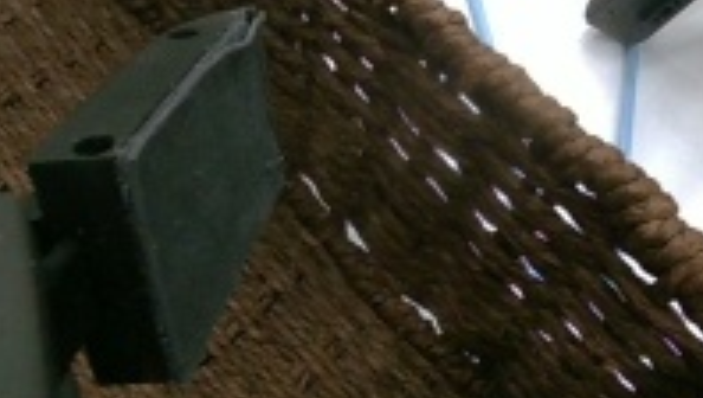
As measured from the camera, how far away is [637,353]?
147 mm

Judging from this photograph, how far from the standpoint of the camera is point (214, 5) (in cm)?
21.4

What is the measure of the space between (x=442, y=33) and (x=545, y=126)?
2.6 centimetres

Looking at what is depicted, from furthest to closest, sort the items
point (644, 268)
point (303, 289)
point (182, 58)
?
point (303, 289) > point (644, 268) > point (182, 58)

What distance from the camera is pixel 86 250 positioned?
83 mm

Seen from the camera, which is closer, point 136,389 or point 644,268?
point 644,268

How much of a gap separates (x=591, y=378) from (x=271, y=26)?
112mm

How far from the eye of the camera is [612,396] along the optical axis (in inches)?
6.46

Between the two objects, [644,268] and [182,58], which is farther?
[644,268]

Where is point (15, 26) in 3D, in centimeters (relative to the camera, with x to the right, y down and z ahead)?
(-10.7, -5.7, 26.9)

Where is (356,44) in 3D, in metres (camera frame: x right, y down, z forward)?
(0.001, -0.033, 0.163)

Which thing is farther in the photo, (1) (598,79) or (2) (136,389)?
(1) (598,79)

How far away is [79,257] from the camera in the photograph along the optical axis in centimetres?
8.2

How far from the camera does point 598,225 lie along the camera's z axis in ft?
0.441

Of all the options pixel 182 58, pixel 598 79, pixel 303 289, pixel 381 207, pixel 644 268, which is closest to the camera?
pixel 182 58

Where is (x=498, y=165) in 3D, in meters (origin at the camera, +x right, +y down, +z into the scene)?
(0.029, -0.007, 0.149)

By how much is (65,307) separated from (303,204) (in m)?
0.164

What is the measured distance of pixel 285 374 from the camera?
0.224m

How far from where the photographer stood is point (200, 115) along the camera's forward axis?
0.303ft

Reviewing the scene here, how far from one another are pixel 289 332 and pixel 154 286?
0.485ft

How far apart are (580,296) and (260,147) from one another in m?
0.077

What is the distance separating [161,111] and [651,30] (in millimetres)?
240

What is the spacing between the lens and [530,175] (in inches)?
5.61
